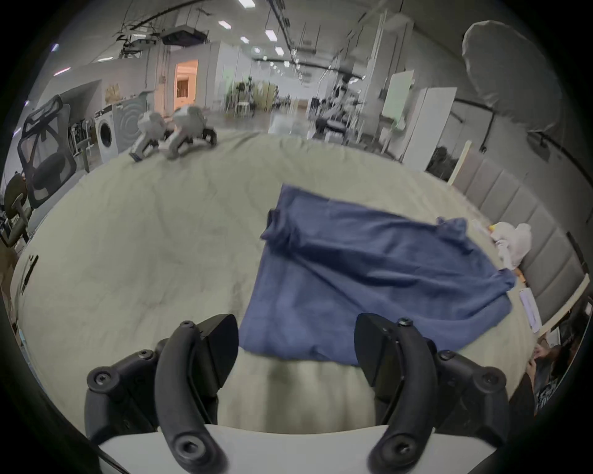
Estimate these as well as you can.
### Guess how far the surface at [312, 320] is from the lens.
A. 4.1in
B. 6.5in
B

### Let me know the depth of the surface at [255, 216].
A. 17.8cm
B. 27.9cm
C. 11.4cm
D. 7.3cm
B

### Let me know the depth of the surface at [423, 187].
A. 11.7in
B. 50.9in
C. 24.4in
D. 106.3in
C

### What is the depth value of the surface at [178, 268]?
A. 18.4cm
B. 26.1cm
A

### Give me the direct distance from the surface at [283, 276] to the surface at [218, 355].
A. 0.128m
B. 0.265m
A

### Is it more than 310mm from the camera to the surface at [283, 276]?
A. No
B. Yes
A

